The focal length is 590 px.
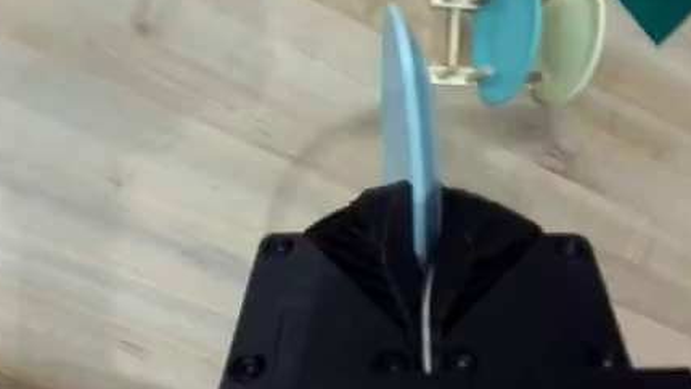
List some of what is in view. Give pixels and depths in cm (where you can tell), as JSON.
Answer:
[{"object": "teal plate", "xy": [510, 26], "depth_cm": 43.9}, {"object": "light blue plate", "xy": [413, 142]}, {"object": "small wooden dish rack", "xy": [458, 31], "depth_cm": 50.6}, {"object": "pale cream plate", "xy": [574, 31], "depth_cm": 44.0}]

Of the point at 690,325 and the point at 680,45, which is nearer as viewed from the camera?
the point at 680,45

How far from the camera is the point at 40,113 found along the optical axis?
1.682ft

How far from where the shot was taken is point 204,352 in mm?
543

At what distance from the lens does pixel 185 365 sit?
0.544 m

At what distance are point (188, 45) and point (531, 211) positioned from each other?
338 millimetres

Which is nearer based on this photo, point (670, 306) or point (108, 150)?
point (108, 150)

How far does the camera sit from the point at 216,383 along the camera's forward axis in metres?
0.546

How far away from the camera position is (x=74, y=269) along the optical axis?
0.530 m

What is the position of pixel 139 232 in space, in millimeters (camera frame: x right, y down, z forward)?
(-173, 31, 528)

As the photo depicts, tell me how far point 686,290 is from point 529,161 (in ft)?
0.692

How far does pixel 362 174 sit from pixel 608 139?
236mm

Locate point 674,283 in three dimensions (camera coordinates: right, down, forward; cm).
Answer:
(32.5, 8.9, 55.3)

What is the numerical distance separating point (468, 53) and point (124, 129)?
0.301 m

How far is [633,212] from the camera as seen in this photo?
0.542 metres

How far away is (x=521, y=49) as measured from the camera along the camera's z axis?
0.420 metres

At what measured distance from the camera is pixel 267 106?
51.8 centimetres
